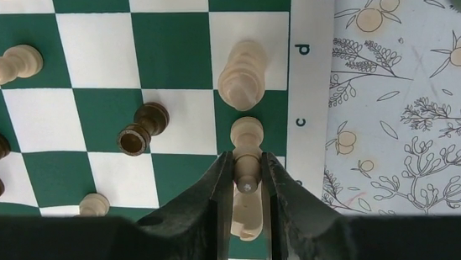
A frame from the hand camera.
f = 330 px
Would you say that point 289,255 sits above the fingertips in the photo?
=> No.
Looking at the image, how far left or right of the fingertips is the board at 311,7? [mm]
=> Measured sideways from the fingers, the position of the board at 311,7 is 30 millimetres right.
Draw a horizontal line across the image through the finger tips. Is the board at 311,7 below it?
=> No.
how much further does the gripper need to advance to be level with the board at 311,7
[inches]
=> The approach-axis offset between the TCP and the board at 311,7 is 2.0 inches.
